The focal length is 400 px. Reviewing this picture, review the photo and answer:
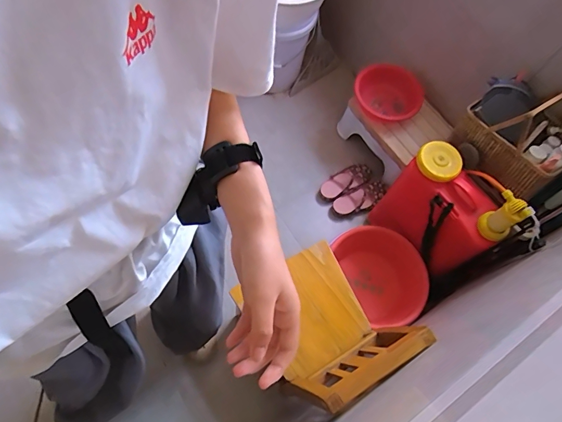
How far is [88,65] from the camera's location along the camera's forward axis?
24.0cm

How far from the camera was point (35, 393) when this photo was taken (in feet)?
4.040

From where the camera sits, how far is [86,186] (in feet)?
0.997

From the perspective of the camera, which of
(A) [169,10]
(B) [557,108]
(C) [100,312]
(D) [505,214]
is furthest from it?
(B) [557,108]

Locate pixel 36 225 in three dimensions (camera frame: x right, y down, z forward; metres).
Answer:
(-0.173, 0.010, 0.285)

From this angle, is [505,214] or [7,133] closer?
[7,133]

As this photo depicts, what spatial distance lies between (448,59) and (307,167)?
638 mm

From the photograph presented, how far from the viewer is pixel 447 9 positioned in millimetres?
1338

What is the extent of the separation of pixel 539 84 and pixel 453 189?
15.01 inches

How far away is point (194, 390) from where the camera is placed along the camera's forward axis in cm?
123.9

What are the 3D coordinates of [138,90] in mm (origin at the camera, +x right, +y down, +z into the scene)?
(-101, -85, 285)

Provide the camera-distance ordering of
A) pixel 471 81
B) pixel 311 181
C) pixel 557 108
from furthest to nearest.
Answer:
pixel 311 181 > pixel 471 81 > pixel 557 108

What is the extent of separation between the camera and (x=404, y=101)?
146.8cm

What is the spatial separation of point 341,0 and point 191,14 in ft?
5.549

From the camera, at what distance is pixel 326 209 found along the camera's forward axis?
155.4 centimetres

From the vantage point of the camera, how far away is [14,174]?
0.852 ft

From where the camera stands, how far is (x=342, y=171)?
5.286 feet

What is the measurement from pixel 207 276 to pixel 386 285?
3.162 ft

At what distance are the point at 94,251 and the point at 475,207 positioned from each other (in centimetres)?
104.2

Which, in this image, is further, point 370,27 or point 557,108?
point 370,27

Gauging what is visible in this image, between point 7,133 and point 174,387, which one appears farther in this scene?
point 174,387

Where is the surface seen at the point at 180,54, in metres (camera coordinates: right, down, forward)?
(-0.079, -0.123, 0.316)

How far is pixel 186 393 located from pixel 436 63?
4.604 feet
